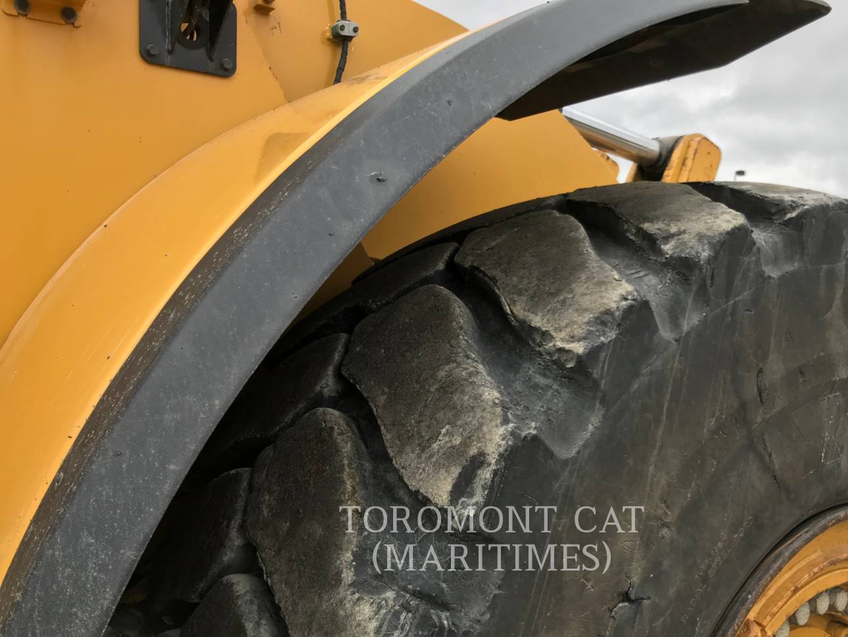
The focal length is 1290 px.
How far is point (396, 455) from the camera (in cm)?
235.1
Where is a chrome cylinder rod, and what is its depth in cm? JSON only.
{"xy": [614, 138], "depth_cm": 454.1}
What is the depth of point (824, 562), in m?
2.786
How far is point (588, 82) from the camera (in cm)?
301.6
